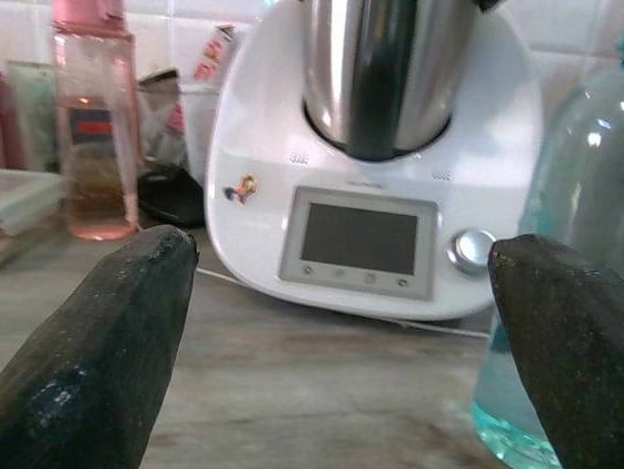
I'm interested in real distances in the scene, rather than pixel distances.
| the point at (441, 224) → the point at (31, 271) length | 14.1 inches. |
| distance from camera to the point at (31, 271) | 15.6 inches. |
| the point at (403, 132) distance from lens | 15.3 inches. |
